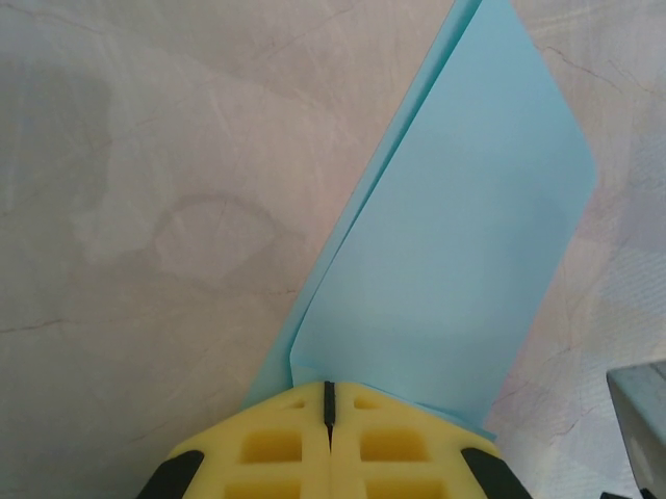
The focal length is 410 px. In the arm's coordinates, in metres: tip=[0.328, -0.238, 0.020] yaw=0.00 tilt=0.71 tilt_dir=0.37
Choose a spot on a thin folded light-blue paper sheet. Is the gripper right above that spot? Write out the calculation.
Thin folded light-blue paper sheet: at (468, 229)
Where the gripper would land: (322, 399)
Offset right in the picture ~ 0.052 m
Offset up in the picture ~ 0.035 m
Picture right, in the arm's axes = (cos(yaw), sin(yaw)) = (cos(0.00), sin(0.00)) = (1.000, 0.000)
Picture up, in the arm's axes = (-sin(yaw), cos(yaw)) = (0.000, 1.000)
Move = offset right * picture right + offset up * picture up = 0.052 * (1.000, 0.000) + 0.035 * (0.000, 1.000) = (0.052, 0.035) m
Target = tip + move = (0.328, -0.238) + (0.052, 0.035) = (0.380, -0.203) m
Distance to move = sqrt(0.052**2 + 0.035**2) = 0.063 m
Lined up (within 0.02 m)? 0.063 >= 0.02, so no
